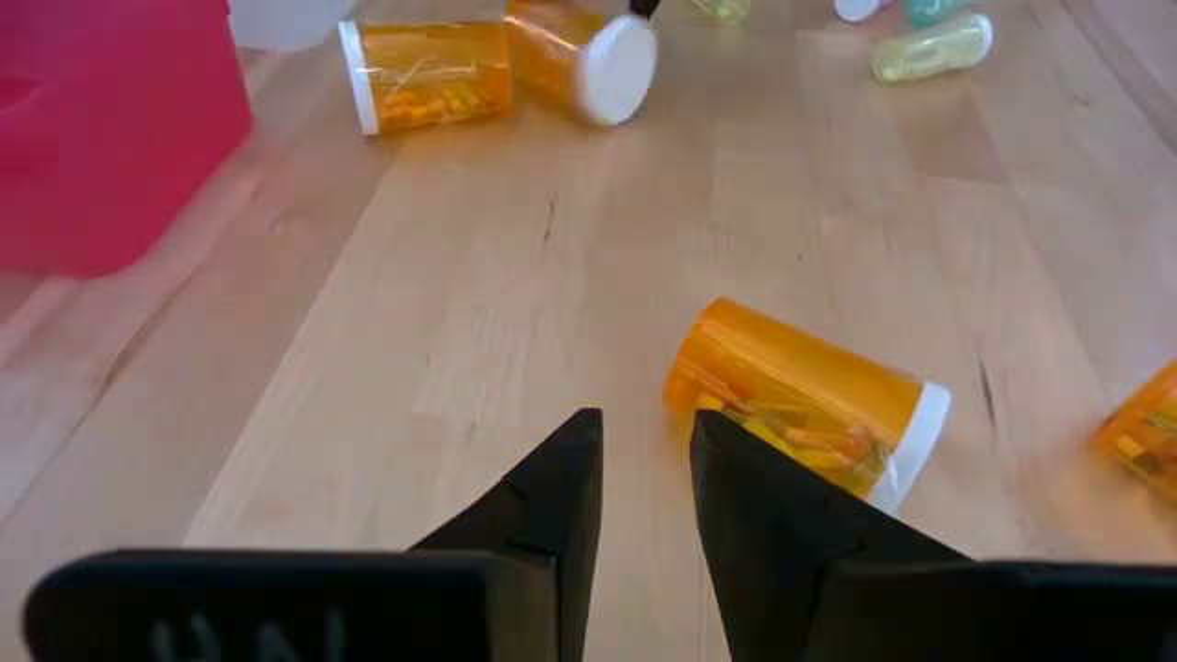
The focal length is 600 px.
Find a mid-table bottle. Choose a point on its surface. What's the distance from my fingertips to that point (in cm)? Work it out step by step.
Where the fingertips would meet: at (649, 441), depth ≈ 11.0 cm
Mid-table bottle: at (810, 394), depth ≈ 15.5 cm
Forward = object depth - fingertip depth = 15.5 - 11.0 = 4.5 cm
Right of the fingertips ≈ 4.6 cm
Down from the fingertips ≈ -0.4 cm
Distance = √(forward² + right² + down²) = √(4.5² + 4.6² + (-0.4)²) = 6.4 cm
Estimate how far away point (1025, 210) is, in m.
0.253
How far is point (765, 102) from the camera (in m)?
0.292
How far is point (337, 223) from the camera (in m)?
0.225
